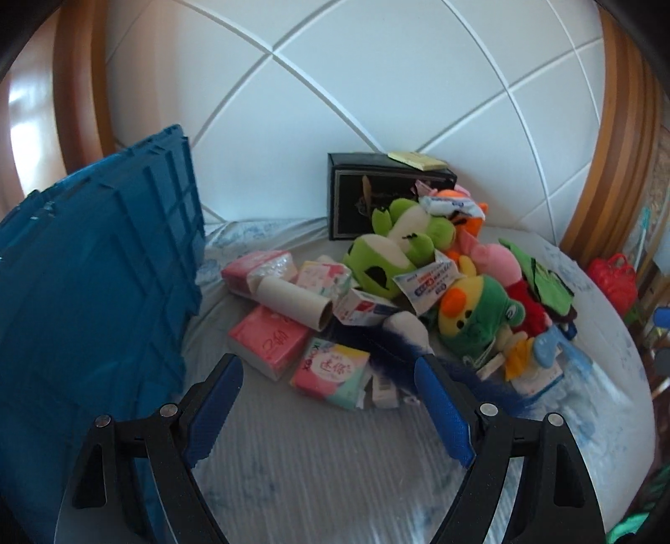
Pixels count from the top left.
Operator: Report the depth value at the black box. (Unit: cm) Format: JSON
Robot: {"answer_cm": 51.4}
Operator: Report the depth value at the cardboard tube. (Unit: cm) Format: JSON
Robot: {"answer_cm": 33.8}
Operator: Report the depth value at the white padded headboard. (Unit: cm) Format: JSON
Robot: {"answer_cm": 45.4}
Operator: Please work out how wide the cardboard tube is. (Unit: cm) Format: JSON
Robot: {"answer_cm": 4.4}
Operator: Please give distance of the cardboard tube at (295, 301) from the black box at (385, 193). (Unit: cm) Format: JSON
Robot: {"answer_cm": 32.3}
